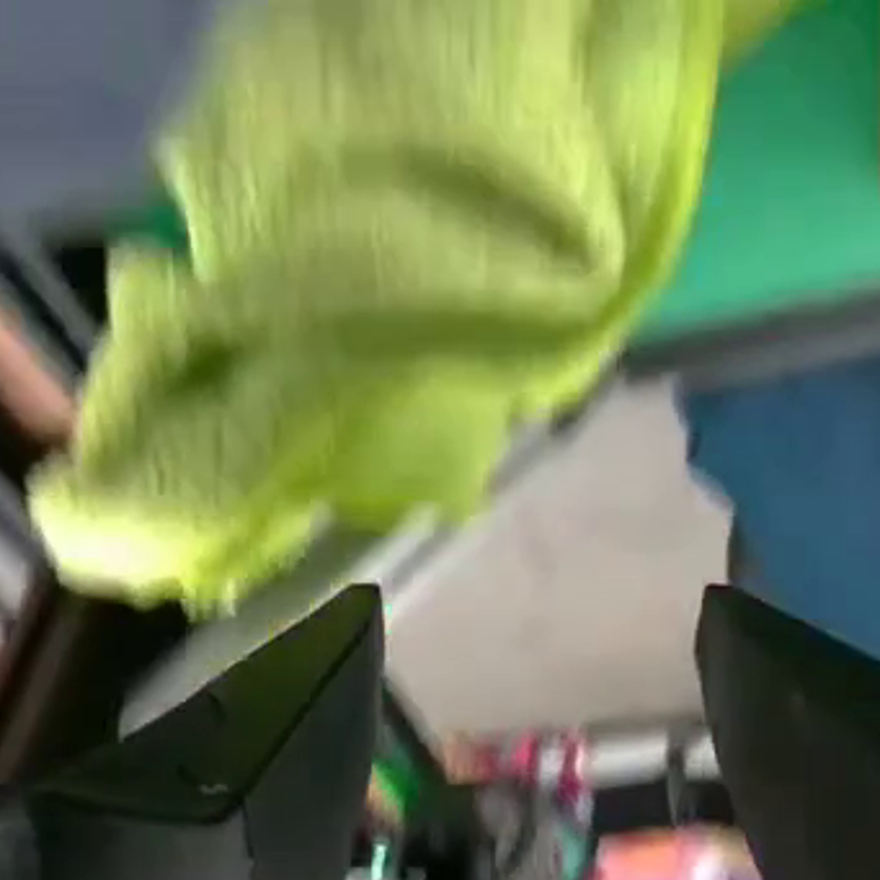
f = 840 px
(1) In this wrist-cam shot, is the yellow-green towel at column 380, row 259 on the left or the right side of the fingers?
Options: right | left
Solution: left
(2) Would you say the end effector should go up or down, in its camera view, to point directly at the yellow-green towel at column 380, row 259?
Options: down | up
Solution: up
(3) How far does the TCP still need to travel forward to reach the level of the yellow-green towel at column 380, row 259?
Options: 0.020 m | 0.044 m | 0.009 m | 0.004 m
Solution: 0.020 m
